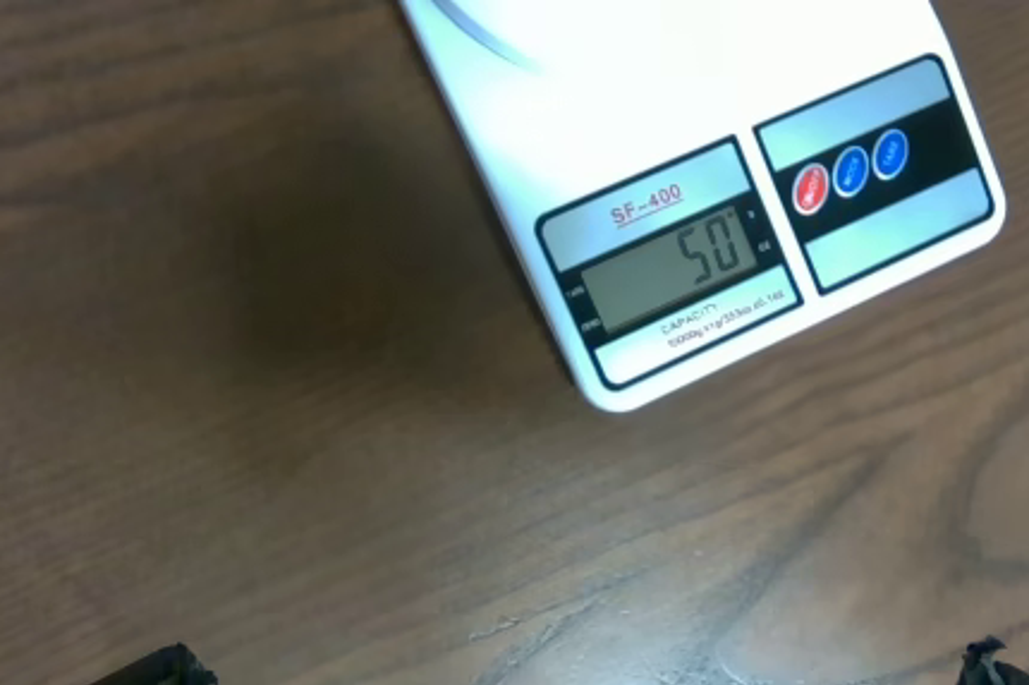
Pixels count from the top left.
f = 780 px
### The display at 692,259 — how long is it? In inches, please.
2.0 inches.

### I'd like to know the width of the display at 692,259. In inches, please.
0.7 inches.

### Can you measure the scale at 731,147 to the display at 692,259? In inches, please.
1.4 inches.

